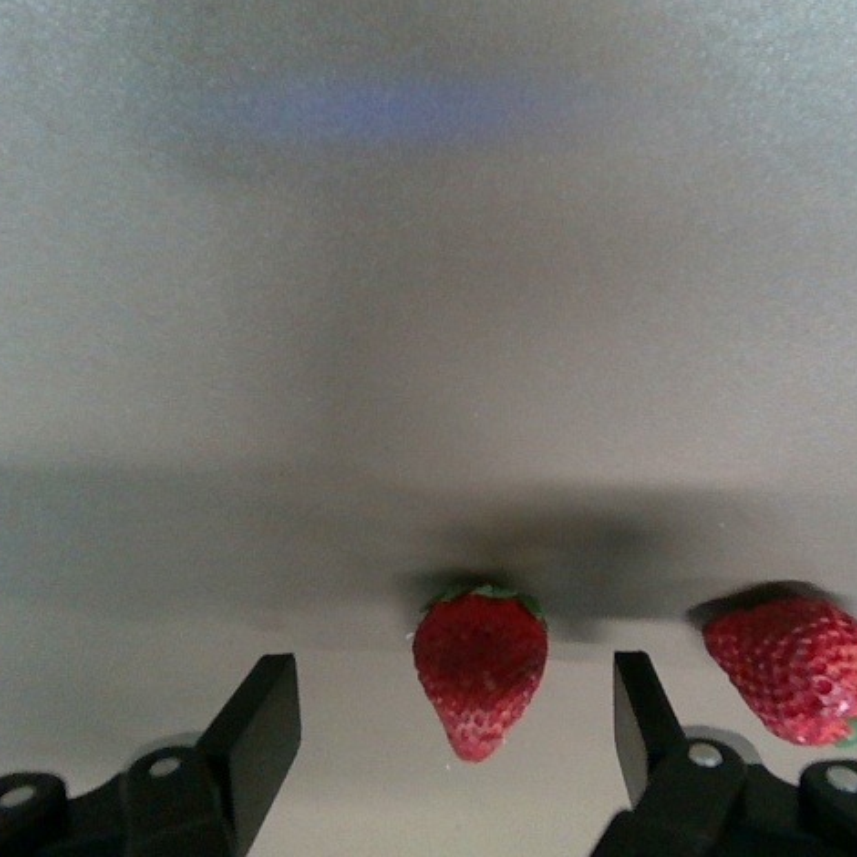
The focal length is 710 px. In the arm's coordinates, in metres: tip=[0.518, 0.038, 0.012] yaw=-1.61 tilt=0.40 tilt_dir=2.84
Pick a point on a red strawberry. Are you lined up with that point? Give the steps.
Red strawberry: at (480, 642)
Spot straight below the gripper: (456, 679)
Offset right in the image ≈ 0.006 m
Offset up in the image ≈ 0.014 m
Image right, in the arm's axes = (cos(yaw), sin(yaw)) = (cos(-1.61), sin(-1.61)) = (-0.039, -0.999)
Image up, in the arm's axes = (-sin(yaw), cos(yaw)) = (0.999, -0.039)
Move = offset right × image right + offset up × image up = 0.006 × (-0.039, -0.999) + 0.014 × (0.999, -0.039) = (0.014, -0.007) m
Goal = tip + move = (0.518, 0.038) + (0.014, -0.007) = (0.532, 0.031) m
Length of the move = √(0.014² + (-0.007)²) = 0.016 m
Lined up (within 0.02 m)? 0.016 < 0.02, so yes
